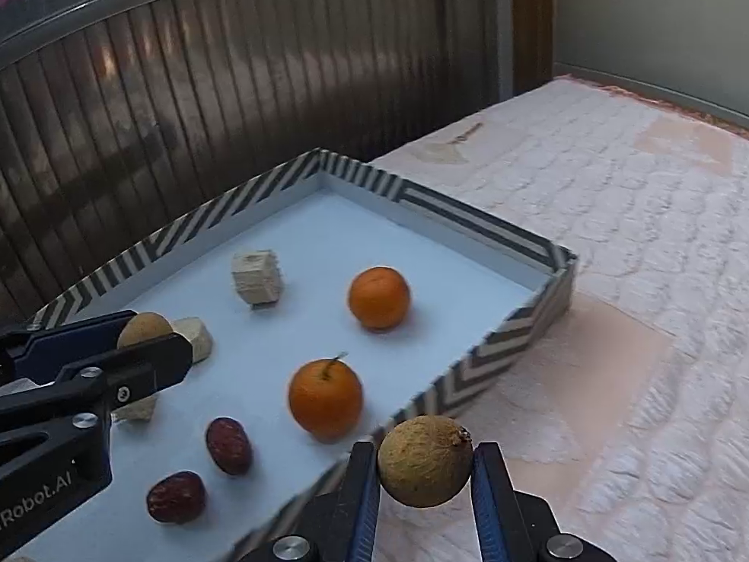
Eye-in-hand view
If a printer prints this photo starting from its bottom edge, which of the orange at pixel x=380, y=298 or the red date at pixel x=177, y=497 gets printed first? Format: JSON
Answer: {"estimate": "the red date"}
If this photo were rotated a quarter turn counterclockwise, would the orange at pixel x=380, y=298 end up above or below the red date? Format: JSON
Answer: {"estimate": "above"}
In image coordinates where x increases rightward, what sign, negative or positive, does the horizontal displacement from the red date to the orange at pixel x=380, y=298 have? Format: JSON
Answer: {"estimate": "positive"}
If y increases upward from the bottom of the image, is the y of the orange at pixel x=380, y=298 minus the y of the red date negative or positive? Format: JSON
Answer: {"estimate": "positive"}
